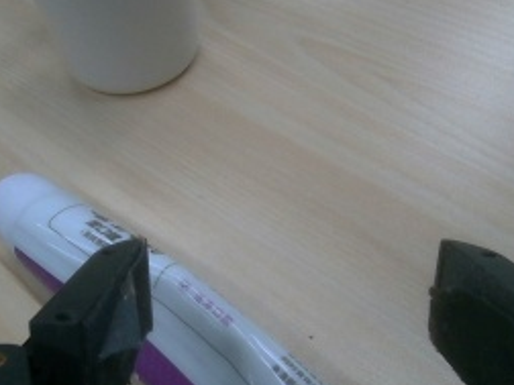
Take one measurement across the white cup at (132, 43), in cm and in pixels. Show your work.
Real span ≈ 6.7 cm
Edges: (58, 43), (198, 43)
Apparent span = 198 - 58 = 140 px
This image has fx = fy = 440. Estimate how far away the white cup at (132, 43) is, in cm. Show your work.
Depth = focal length * real span / apparent span = 440 * 6.7 / 140 = 21.1 cm
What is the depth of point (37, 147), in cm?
20.5
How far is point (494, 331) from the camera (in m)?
0.076
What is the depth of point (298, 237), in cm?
17.2
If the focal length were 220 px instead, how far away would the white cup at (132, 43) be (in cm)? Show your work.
Depth = focal length * real span / apparent span = 220 * 6.7 / 140 = 10.5 cm
